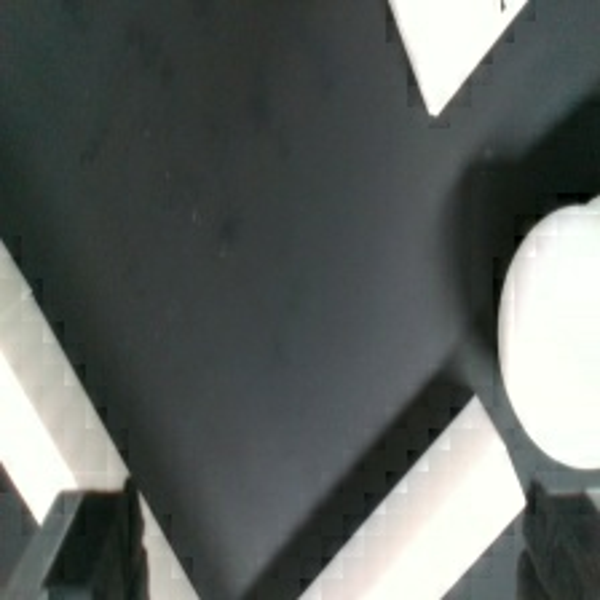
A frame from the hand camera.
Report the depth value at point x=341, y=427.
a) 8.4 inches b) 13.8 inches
a
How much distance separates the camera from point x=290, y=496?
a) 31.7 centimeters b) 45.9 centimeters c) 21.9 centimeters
c
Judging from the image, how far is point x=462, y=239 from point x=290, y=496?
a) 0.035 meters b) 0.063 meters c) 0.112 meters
c
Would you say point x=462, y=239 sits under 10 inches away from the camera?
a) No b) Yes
b
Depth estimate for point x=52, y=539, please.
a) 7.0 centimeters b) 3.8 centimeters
a
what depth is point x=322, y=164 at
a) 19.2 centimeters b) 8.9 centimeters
a
